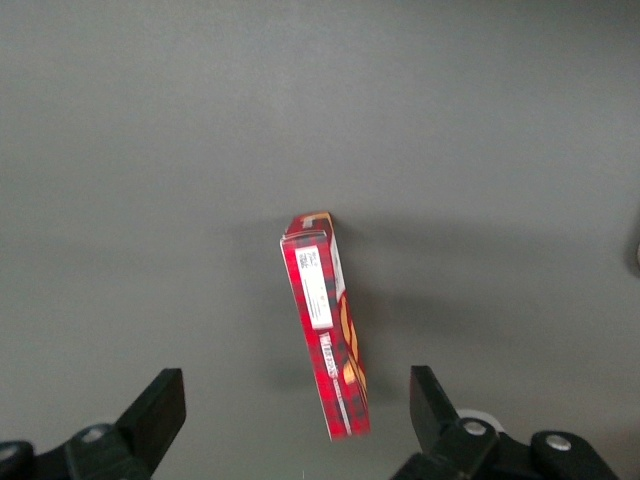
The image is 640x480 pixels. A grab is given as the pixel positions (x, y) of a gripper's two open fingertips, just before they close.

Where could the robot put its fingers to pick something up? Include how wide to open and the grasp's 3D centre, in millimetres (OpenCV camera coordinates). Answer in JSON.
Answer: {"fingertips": [[300, 333], [355, 324]], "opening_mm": 57, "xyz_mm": [5, 84, 388]}

